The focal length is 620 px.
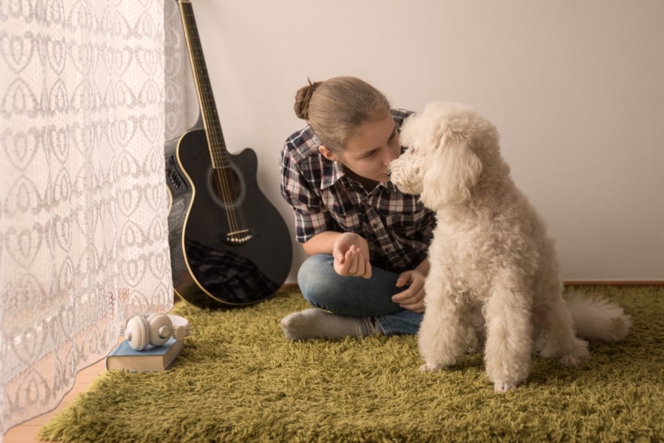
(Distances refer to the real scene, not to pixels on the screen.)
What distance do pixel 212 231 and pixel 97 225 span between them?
0.70 metres

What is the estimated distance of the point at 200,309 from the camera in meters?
2.36

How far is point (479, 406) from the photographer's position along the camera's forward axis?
145cm

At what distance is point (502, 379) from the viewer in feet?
5.00

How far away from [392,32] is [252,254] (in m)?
1.05

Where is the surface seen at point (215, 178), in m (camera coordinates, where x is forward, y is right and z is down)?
(2.42, -0.45, -0.17)

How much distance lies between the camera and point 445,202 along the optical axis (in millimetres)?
1489

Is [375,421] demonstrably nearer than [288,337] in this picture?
Yes

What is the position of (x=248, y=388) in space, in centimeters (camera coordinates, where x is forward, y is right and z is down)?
(162, -22, 44)

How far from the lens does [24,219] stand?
1.34 meters

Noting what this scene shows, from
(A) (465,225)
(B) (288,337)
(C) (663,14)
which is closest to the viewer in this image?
(A) (465,225)

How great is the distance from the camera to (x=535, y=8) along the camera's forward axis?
238 centimetres

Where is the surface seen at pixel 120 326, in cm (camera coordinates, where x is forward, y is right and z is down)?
(189, -65, 32)

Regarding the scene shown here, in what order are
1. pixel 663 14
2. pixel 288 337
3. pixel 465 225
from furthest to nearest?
1. pixel 663 14
2. pixel 288 337
3. pixel 465 225

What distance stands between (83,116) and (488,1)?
5.26 feet

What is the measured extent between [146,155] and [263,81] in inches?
30.0

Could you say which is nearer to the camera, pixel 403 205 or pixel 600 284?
pixel 403 205

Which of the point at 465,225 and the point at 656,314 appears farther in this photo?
the point at 656,314

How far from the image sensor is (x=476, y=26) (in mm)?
2426

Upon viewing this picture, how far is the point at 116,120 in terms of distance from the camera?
1868mm

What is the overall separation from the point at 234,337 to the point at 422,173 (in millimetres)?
881

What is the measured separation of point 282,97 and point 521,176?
3.42 feet

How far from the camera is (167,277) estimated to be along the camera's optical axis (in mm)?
2137
